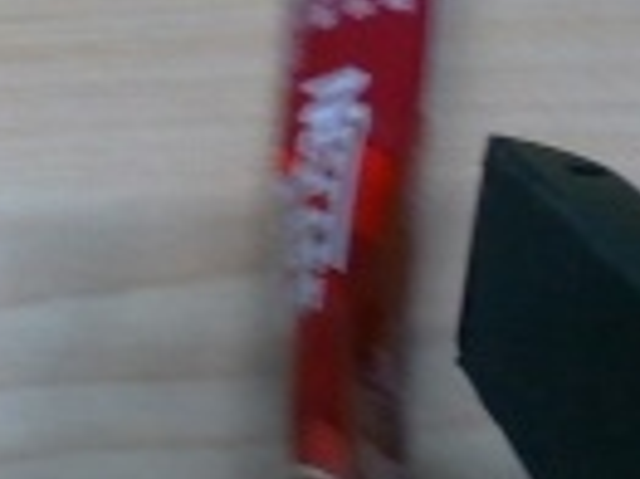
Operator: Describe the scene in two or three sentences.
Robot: A narrow, shiny wrapped item with white lettering stands out against a pale surface with a wood-like grain. A dark, angular part, probably a gripper finger, reaches in from the right. The image is quite blurry.
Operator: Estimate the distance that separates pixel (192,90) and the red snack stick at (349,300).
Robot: 1.8 inches or so.
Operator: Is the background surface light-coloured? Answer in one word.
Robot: Yes
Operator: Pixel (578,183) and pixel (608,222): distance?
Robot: I get 0.3 inches.
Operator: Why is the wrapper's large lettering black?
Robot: The large lettering is white, not black.
